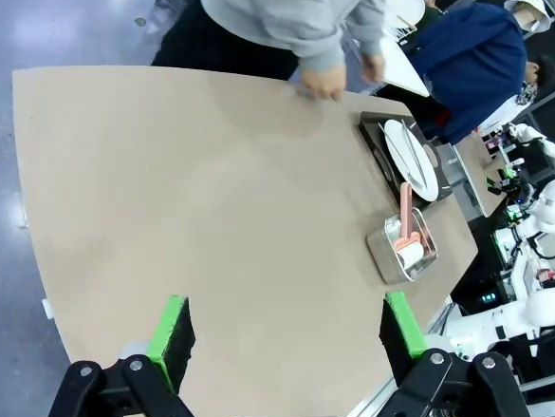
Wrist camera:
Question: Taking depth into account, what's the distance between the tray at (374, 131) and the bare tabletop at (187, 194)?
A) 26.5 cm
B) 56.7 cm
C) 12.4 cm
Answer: B

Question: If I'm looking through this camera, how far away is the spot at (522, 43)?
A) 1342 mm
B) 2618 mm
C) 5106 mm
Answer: A

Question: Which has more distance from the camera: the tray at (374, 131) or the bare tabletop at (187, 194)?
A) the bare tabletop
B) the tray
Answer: B

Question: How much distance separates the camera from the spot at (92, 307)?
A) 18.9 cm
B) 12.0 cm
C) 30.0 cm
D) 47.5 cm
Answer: C

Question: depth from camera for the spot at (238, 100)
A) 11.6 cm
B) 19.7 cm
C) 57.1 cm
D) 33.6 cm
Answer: C

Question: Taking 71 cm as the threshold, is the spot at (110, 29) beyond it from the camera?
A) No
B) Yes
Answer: B

